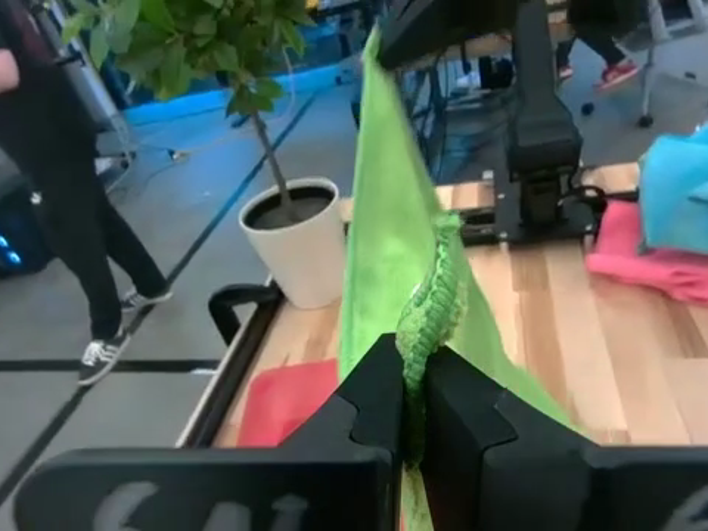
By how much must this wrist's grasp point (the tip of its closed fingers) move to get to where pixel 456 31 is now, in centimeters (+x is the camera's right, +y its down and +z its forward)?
(4.4, -14.7, 14.9)

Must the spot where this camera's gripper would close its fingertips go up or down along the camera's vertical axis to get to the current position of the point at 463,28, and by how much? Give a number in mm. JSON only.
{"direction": "up", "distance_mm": 149}

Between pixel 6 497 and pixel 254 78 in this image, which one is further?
pixel 6 497

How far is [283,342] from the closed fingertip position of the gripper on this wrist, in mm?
514

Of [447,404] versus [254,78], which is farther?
[254,78]

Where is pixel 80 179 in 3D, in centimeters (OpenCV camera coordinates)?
(-105.0, -33.1, 183.7)

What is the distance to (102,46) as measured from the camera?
41.8cm

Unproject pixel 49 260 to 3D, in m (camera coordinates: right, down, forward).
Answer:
(-1.970, -0.033, 3.089)

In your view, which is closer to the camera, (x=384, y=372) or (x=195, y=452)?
(x=195, y=452)

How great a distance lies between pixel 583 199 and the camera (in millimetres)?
658

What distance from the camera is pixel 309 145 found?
3.502 meters

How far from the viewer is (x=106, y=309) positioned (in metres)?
2.065

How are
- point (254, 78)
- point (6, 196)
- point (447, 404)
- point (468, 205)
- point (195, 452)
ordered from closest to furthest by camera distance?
point (195, 452) < point (447, 404) < point (254, 78) < point (468, 205) < point (6, 196)

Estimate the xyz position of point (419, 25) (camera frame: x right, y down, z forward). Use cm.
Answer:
(3.4, -12.4, 24.8)

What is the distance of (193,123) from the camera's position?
496.9 cm

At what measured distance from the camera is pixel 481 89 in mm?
3247

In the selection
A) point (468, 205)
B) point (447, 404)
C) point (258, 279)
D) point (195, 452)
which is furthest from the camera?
point (258, 279)

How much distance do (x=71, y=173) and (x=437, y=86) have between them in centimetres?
222.6

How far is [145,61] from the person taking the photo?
1.398 feet

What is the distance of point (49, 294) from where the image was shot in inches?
108.13

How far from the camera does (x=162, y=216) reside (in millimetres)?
3224

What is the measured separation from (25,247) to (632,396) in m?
3.405

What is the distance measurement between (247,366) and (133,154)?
4613 mm

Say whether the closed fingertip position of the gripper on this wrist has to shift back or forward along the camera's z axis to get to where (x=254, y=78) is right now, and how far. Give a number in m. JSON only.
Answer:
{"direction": "forward", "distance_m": 0.352}

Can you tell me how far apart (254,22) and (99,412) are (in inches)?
74.08

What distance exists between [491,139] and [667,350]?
8.257ft

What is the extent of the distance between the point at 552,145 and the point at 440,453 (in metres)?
0.547
